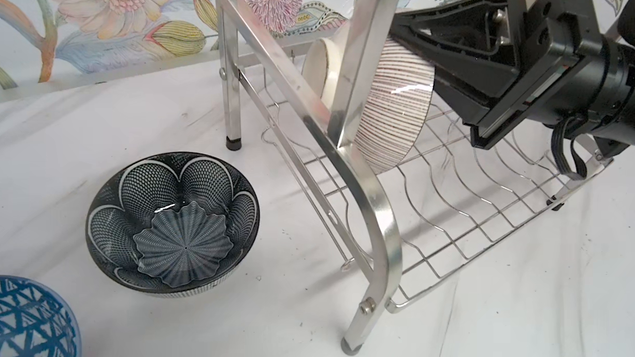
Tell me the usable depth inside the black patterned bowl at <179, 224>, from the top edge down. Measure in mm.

43 mm

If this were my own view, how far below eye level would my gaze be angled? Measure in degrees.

49 deg

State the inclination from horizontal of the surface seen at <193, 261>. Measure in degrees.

10 deg

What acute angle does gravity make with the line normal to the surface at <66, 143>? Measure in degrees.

0 deg

